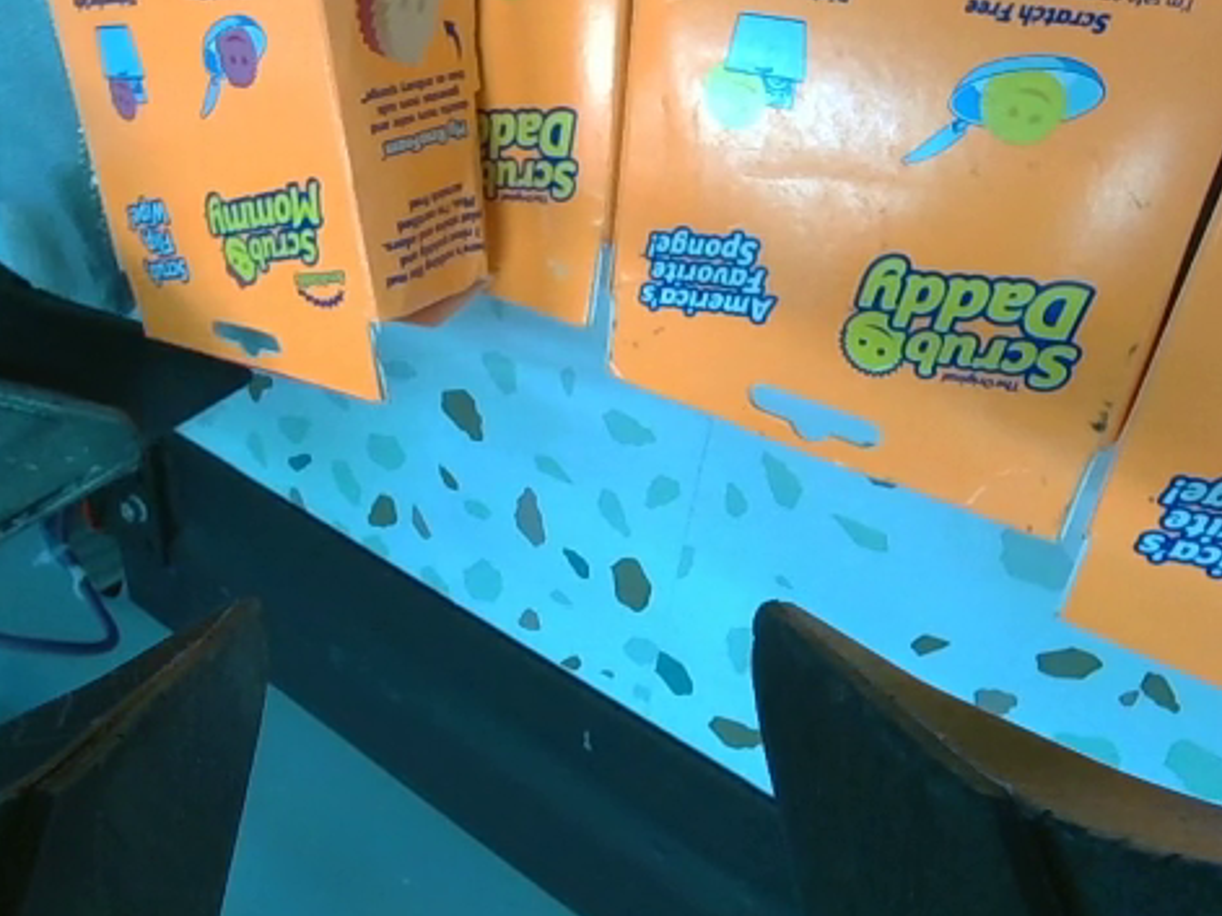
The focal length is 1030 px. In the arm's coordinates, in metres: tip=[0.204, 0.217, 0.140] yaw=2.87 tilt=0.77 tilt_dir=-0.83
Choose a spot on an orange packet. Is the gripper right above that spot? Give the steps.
Orange packet: at (263, 16)
Spot straight below the gripper: (788, 424)
Gap right in the image ≈ -0.096 m
Gap up in the image ≈ 0.075 m
Image right, in the arm's axes = (cos(yaw), sin(yaw)) = (cos(2.87), sin(2.87)) = (-0.963, 0.268)
Image up, in the arm's axes = (-sin(yaw), cos(yaw)) = (-0.268, -0.963)
Move = gap right × image right + gap up × image up = -0.096 × (-0.963, 0.268) + 0.075 × (-0.268, -0.963) = (0.072, -0.098) m
Goal = tip + move = (0.204, 0.217) + (0.072, -0.098) = (0.276, 0.119) m
Length of the move = √(0.072² + (-0.098)²) = 0.122 m
Lined up (within 0.02 m)? 0.122 ≥ 0.02, so no
